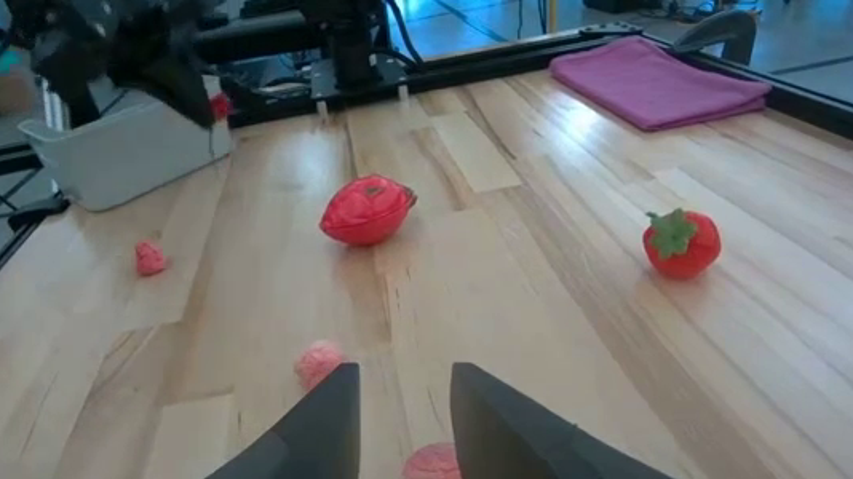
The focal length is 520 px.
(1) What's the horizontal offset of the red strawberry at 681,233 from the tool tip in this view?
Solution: Right: 167 millimetres.
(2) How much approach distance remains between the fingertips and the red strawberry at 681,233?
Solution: Around 185 millimetres.
